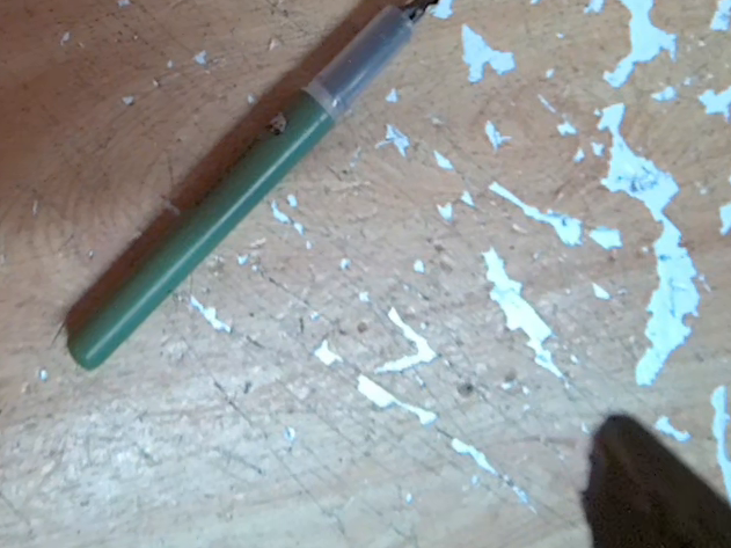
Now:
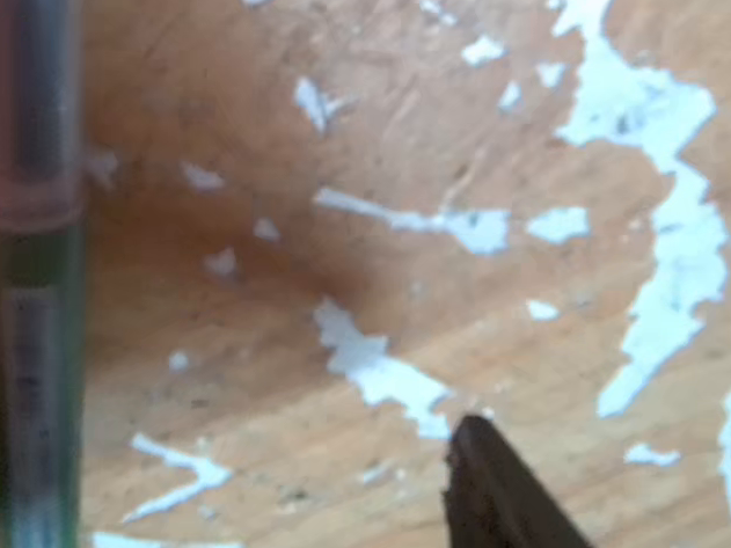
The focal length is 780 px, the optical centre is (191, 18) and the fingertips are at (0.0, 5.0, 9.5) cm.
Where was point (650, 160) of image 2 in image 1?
[649, 211]
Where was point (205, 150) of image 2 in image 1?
[445, 147]
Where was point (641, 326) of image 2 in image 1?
[655, 321]
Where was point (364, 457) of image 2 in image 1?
[506, 369]
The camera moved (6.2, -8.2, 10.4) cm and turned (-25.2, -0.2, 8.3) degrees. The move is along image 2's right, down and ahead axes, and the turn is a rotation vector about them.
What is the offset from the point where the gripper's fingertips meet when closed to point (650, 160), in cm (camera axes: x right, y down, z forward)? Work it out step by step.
Same point in image 1: (649, 211)
Lens distortion: small
Corrected for the turn = (649, 211) rotated by (25.2, 0.2, -8.3) degrees = (654, -206)
Shift in y = -206 − 160 = -366 px
Pixels from centre = -206 − 18 = -224 px
Depth = (focal length × move down − pixels from centre × move ahead) ÷ shift = (780 × (-8.2) − (-224) × 10.4) ÷ (-366) = (-6396 − (-2329.6)) ÷ (-366) = -4066.4 ÷ (-366) = 11.1 cm
Right of the camera = (x − centre x) × depth ÷ focal length = (650 − 191) × 11.1 ÷ 780 = 6.5 cm
Down from the camera = (y − centre y) × depth ÷ focal length = (160 − 18) × 11.1 ÷ 780 = 2.0 cm
Offset = (right, down, depth) − fingertips = (6.5, 2.0, 11.1) − (0.0, 5.0, 9.5) = (6.5, -3.0, 1.6) cm
If I closed now, would that point be between the fingertips? no
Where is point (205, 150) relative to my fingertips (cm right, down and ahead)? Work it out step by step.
Same point in image 1: (445, 147)
Lens distortion: small
Corrected for the turn = (445, 147) rotated by (25.2, 0.2, -8.3) degrees = (448, -242)
Shift in y = -242 − 150 = -392 px
Pixels from centre = -242 − 18 = -260 px
Depth = (focal length × move down − pixels from centre × move ahead) ÷ shift = (780 × (-8.2) − (-260) × 10.4) ÷ (-392) = (-6396 − (-2704)) ÷ (-392) = -3692 ÷ (-392) = 9.4 cm
Right of the camera = (x − centre x) × depth ÷ focal length = (205 − 191) × 9.4 ÷ 780 = 0.2 cm
Down from the camera = (y − centre y) × depth ÷ focal length = (150 − 18) × 9.4 ÷ 780 = 1.6 cm
Offset = (right, down, depth) − fingertips = (0.2, 1.6, 9.4) − (0.0, 5.0, 9.5) = (0.2, -3.4, -0.1) cm
If I closed now, would that point be between the fingertips? no
